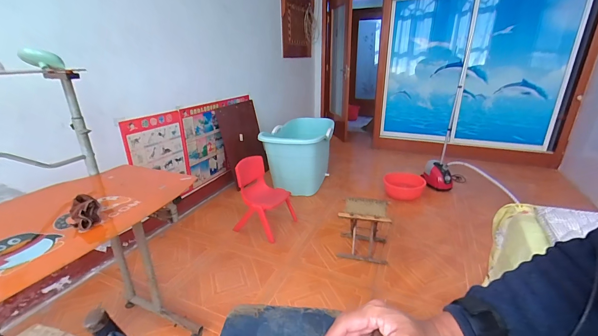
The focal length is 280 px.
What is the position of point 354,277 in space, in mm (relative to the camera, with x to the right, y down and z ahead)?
(301, 594, 1524)

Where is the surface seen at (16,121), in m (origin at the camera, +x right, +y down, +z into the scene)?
(-1.201, -0.198, 1.196)

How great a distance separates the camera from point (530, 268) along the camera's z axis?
360 mm

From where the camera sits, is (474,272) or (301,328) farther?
(474,272)

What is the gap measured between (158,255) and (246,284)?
1.930 feet

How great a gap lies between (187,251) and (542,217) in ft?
5.77

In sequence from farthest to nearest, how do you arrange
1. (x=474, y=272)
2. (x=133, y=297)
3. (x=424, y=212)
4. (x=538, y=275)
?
(x=424, y=212) → (x=474, y=272) → (x=133, y=297) → (x=538, y=275)

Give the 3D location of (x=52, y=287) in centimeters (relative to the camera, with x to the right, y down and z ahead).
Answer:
(-124.2, 60.4, 141.7)

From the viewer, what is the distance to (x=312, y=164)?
8.001ft

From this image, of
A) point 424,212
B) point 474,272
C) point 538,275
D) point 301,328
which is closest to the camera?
point 538,275

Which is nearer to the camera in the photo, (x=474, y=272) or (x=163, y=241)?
(x=474, y=272)

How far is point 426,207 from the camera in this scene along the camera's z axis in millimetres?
2247

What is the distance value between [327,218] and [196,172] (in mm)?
1087

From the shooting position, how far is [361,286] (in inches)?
56.87

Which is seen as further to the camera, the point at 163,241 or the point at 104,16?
the point at 163,241

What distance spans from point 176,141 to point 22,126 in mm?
838

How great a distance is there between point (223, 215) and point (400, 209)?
1396mm

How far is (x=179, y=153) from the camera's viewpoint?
6.646 feet

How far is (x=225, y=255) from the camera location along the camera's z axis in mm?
1702

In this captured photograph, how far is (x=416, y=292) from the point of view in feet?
4.61

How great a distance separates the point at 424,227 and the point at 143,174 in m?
1.80

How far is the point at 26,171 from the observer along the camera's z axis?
1230 millimetres

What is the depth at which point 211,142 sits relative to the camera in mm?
2298
